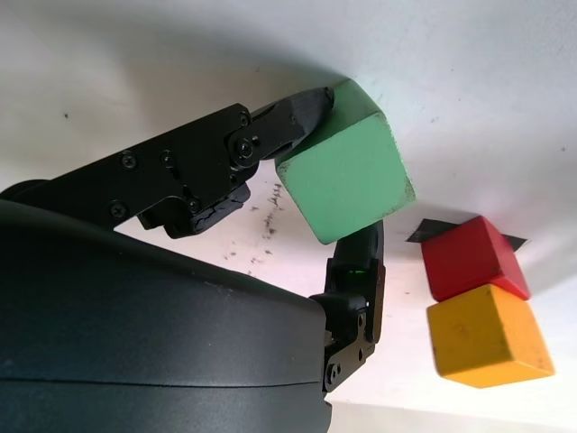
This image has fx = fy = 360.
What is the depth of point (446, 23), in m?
0.147
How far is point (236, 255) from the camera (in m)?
0.295
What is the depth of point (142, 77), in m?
0.175
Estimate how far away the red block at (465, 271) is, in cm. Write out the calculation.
Actual span ≈ 6.2 cm
Opposite edges: (429, 284), (514, 254)
Span in the image = √((514 − 429)² + (284 − 254)²) = 90 px
Distance = focal length × actual span ÷ span in the image = 360 × 6.2 ÷ 90 = 24.8 cm
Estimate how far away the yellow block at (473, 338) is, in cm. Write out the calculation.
Actual span ≈ 6.4 cm
Opposite edges: (433, 346), (538, 326)
Span in the image = √((538 − 433)² + (346 − 326)²) = 107 px
Distance = focal length × actual span ÷ span in the image = 360 × 6.4 ÷ 107 = 21.5 cm
